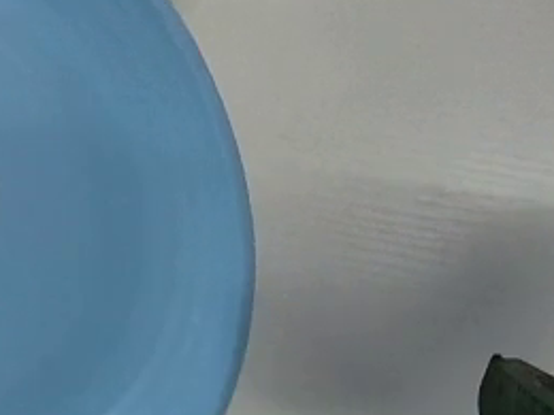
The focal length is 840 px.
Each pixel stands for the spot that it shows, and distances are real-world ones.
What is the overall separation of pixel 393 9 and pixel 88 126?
211 millimetres

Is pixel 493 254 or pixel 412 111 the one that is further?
pixel 412 111

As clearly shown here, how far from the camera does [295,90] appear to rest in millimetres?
386

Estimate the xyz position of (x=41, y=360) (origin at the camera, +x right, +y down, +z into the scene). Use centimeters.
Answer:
(-6.0, 3.9, 21.1)

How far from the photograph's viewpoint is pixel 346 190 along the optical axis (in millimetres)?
360

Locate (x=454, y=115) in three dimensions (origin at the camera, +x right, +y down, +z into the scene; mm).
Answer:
(70, -36, 340)

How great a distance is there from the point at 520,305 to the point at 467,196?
4.7 cm

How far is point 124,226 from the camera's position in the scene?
194 mm

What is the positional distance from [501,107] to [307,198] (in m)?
0.09

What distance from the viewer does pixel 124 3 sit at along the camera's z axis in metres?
0.17

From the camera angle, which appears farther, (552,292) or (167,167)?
(552,292)

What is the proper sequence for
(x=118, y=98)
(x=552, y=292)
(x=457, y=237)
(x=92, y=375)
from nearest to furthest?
(x=118, y=98)
(x=92, y=375)
(x=552, y=292)
(x=457, y=237)

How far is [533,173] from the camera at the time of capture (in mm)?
318

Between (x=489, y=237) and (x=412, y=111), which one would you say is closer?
(x=489, y=237)

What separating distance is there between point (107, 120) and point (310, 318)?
191 millimetres

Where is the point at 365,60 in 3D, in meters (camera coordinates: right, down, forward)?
(0.038, -0.063, 0.369)

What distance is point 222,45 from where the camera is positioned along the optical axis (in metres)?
0.42

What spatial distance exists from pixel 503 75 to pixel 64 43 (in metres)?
0.20

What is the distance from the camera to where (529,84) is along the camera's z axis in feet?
1.07

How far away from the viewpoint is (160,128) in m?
0.18

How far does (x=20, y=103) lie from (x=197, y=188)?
0.05 m

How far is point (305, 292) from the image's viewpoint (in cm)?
36.1

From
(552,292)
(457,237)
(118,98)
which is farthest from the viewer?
(457,237)
